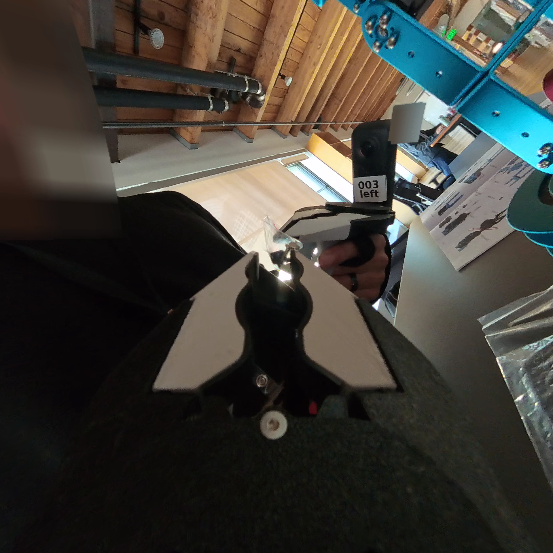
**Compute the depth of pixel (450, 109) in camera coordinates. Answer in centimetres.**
Approx. 346.5 centimetres

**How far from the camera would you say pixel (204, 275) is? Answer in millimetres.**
Approx. 304 millimetres

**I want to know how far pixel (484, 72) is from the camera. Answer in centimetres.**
Approx. 10.2 centimetres

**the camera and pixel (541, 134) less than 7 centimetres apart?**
No

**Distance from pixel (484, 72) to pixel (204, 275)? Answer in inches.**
Approx. 11.3 inches

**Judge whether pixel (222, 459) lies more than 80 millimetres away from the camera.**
No

